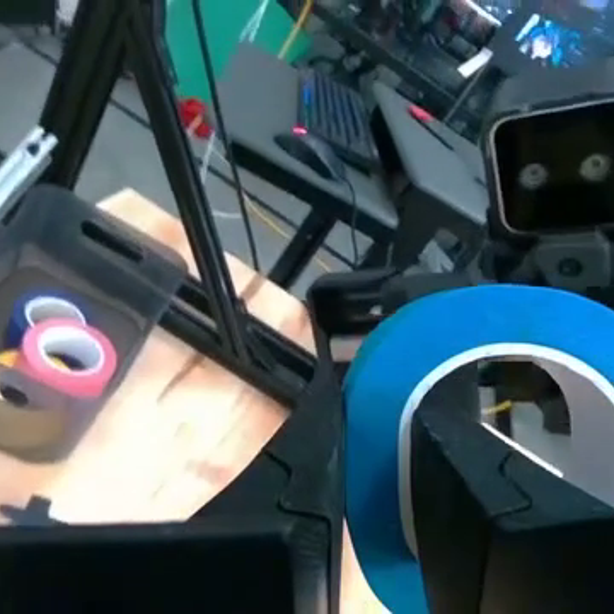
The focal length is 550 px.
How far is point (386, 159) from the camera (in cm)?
98.1
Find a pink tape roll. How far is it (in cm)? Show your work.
Position in the image: (65, 341)
Edge pixels: (26, 335), (112, 377)
Apparent size = sqrt((112 - 26)**2 + (377 - 335)**2) = 96 px
Real size ~ 6.3 cm
Distance from the camera = focal length * real size / apparent size = 550 * 6.3 / 96 = 36.1 cm
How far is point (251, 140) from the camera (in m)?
0.829
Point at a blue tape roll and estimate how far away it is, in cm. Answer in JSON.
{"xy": [459, 321], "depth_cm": 9.3}
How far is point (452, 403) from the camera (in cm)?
9.2
